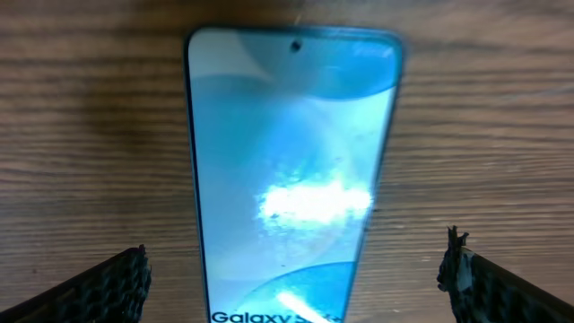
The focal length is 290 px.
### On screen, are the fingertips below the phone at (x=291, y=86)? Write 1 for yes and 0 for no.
1

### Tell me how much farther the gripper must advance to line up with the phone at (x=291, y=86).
3.8 centimetres

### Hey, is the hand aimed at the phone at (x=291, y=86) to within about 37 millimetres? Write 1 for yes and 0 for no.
0

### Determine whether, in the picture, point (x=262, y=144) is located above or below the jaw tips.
above

